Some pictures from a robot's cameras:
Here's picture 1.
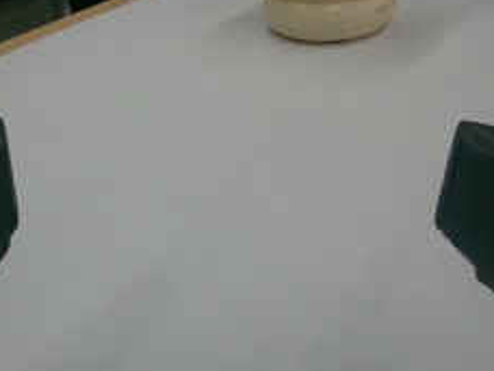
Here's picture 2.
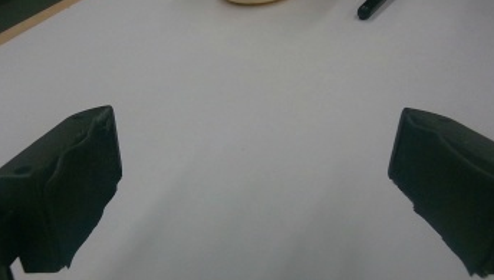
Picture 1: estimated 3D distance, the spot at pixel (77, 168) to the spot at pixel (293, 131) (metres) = 0.125
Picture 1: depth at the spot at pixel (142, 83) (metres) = 0.339
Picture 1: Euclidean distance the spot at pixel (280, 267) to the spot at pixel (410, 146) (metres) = 0.108
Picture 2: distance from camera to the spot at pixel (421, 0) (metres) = 0.288
